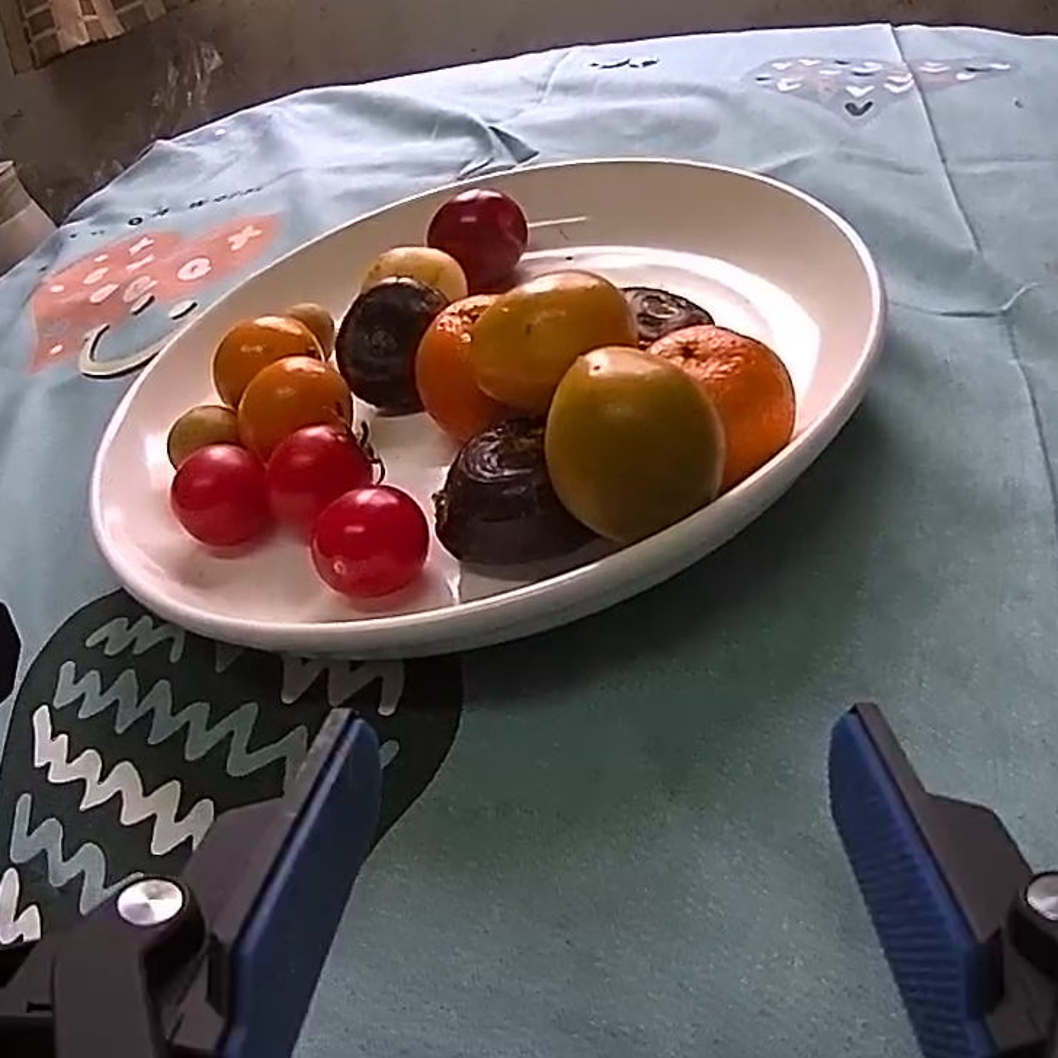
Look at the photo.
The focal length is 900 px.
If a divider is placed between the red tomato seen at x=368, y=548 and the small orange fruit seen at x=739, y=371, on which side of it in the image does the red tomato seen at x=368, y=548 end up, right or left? left
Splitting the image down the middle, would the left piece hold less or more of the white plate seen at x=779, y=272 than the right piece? less
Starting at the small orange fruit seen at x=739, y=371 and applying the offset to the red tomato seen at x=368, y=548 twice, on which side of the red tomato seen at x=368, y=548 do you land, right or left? left
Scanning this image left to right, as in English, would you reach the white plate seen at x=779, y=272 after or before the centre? after
